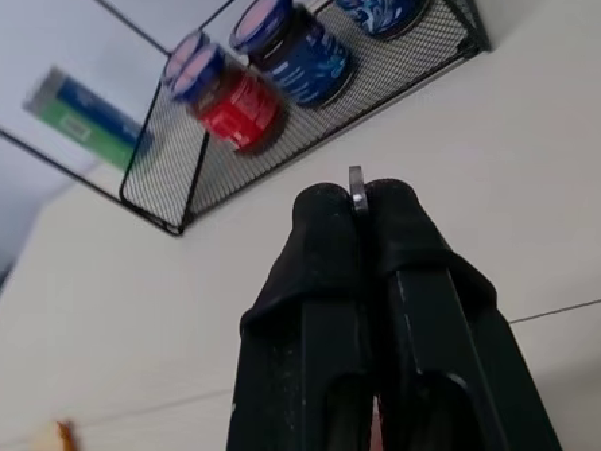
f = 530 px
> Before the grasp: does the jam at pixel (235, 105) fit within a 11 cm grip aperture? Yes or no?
Yes.
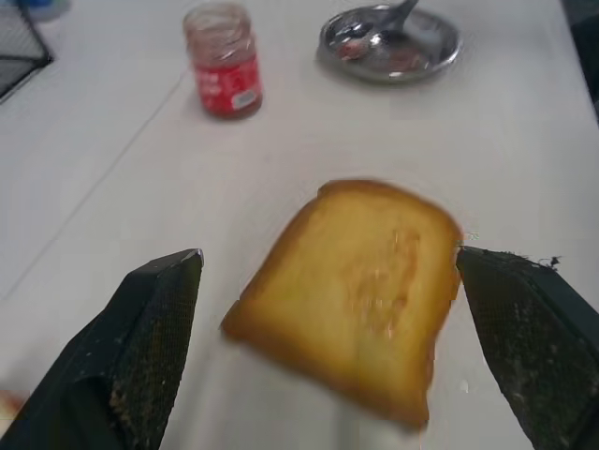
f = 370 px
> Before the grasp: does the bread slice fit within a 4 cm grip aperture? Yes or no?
No.
